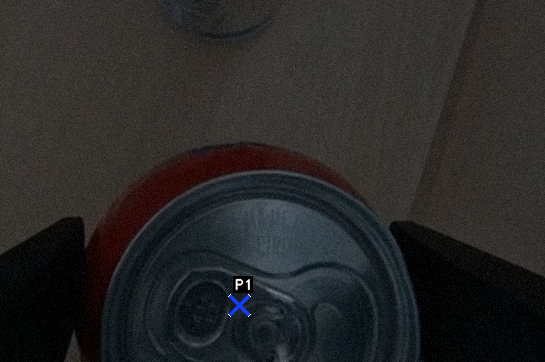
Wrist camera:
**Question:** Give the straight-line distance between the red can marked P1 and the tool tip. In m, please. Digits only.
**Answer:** 0.022

